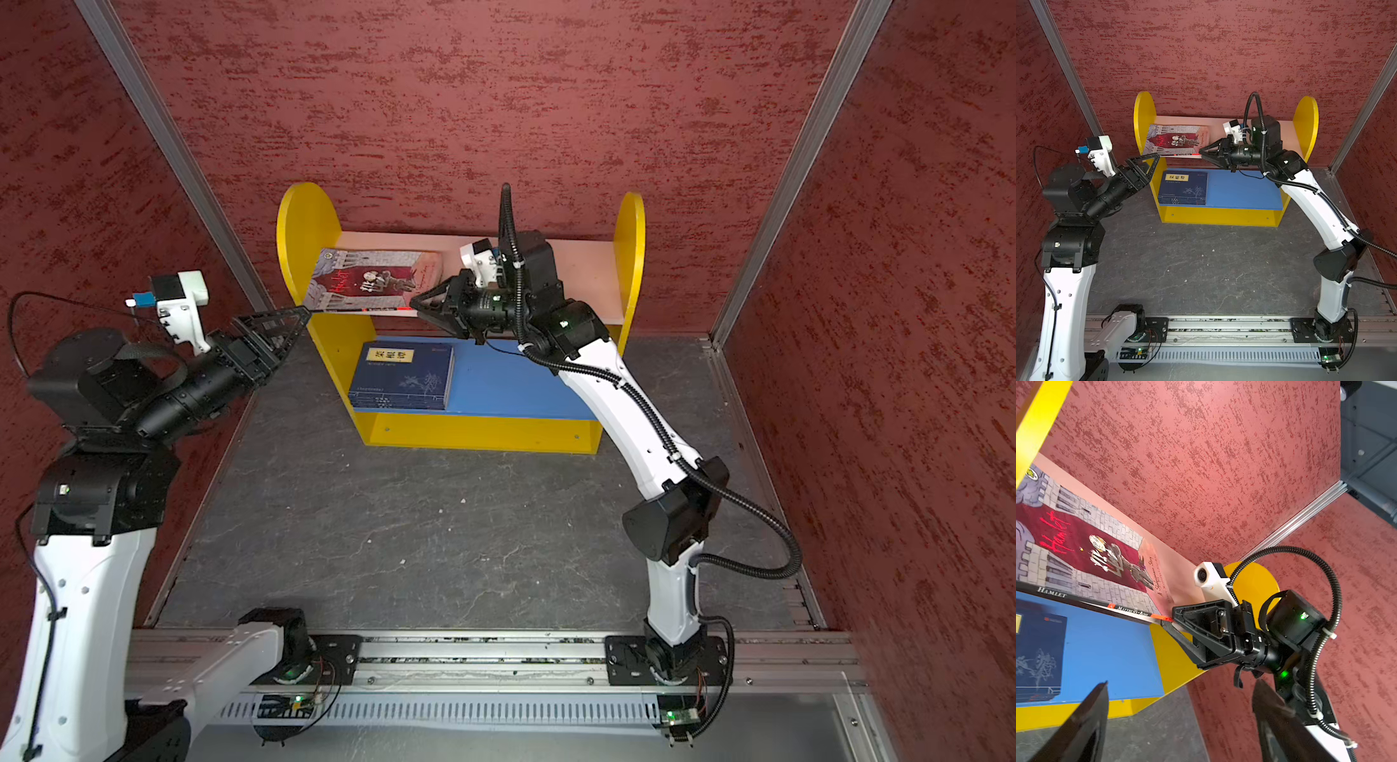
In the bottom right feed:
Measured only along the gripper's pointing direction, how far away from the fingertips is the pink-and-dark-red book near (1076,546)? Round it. 6 inches
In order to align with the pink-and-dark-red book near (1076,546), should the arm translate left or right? left
